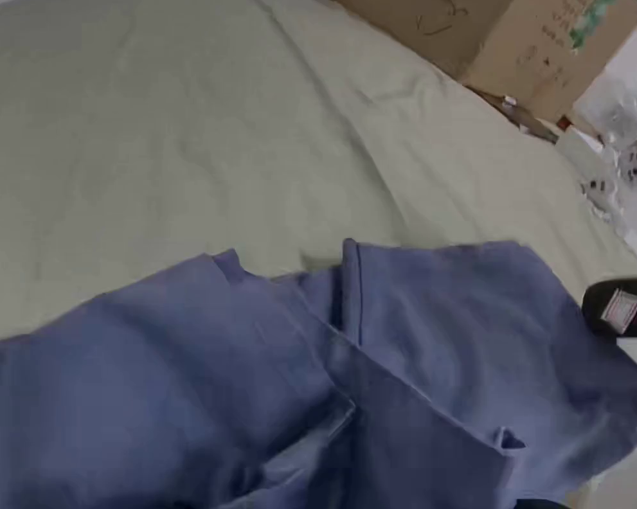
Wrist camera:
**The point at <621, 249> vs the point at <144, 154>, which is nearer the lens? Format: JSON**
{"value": "point at <144, 154>"}

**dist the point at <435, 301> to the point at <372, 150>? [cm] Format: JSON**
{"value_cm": 17.6}

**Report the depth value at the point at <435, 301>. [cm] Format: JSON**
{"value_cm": 18.5}

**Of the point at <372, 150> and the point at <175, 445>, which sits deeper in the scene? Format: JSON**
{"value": "point at <372, 150>"}

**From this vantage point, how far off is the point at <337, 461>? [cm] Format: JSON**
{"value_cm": 11.1}

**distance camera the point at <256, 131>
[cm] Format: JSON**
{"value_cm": 28.0}

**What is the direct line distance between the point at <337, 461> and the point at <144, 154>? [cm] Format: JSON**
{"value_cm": 21.9}

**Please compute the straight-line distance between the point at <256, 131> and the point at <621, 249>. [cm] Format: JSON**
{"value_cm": 56.3}

